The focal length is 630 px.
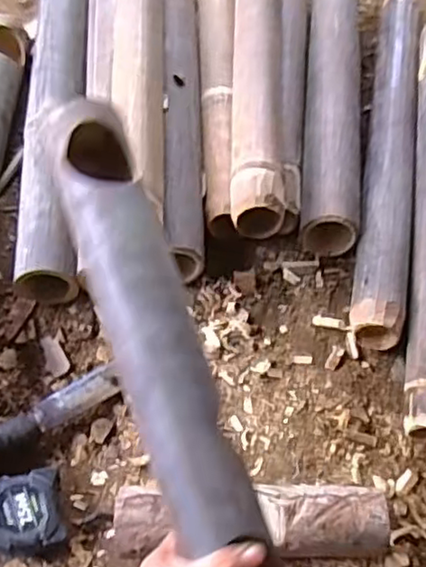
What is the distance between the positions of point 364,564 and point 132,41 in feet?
2.288

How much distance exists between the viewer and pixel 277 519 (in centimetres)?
58.9

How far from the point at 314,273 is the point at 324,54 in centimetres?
32.4

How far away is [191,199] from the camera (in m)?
0.808

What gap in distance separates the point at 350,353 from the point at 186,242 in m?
0.233

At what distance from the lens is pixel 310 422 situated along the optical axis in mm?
704

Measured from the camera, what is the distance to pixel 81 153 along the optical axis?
1.923 feet

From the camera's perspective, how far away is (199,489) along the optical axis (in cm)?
44.6

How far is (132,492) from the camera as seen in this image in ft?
1.993

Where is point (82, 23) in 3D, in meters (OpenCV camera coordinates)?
(-0.181, -0.350, 0.995)

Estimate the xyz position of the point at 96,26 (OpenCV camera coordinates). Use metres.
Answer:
(-0.161, -0.346, 0.994)

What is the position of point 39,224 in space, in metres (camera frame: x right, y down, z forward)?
(-0.201, -0.061, 0.780)

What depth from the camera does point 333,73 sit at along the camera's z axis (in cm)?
91.1

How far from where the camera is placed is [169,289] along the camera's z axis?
1.693ft

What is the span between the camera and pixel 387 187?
0.810m

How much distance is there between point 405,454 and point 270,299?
251 mm

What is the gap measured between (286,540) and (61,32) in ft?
2.495
